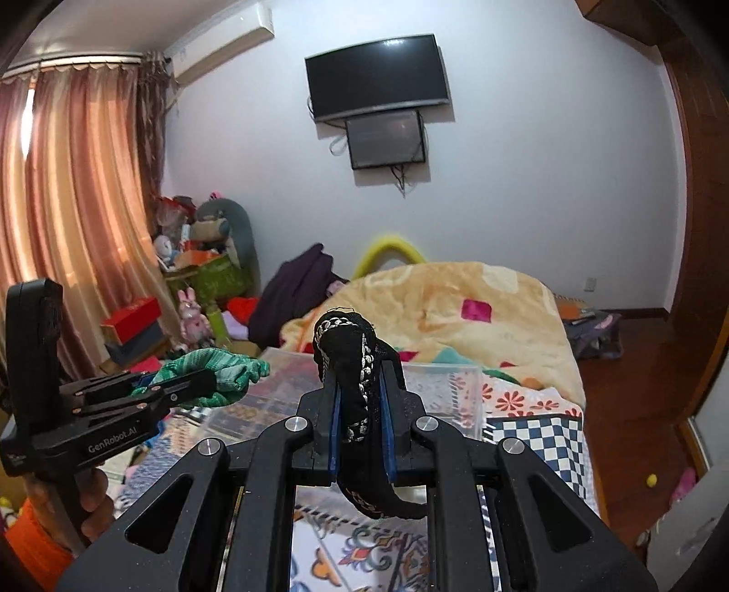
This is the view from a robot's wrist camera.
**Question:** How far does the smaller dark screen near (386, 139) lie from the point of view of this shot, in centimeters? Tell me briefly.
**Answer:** Looking through the camera, the smaller dark screen near (386, 139) is about 124.8 centimeters away.

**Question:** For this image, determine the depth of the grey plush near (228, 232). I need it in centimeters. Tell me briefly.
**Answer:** The estimated depth of the grey plush near (228, 232) from the camera is 162.6 centimeters.

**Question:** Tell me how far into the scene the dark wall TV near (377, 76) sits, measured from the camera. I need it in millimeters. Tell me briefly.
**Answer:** The dark wall TV near (377, 76) appears at a camera distance of 1098 millimeters.

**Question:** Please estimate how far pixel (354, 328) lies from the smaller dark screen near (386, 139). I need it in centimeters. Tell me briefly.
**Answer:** The distance separating pixel (354, 328) and the smaller dark screen near (386, 139) is roughly 141.0 centimeters.

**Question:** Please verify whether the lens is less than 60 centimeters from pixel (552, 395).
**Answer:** yep

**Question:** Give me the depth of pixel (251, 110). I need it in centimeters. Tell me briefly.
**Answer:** Along the camera's viewing axis, pixel (251, 110) is 139.4 centimeters out.

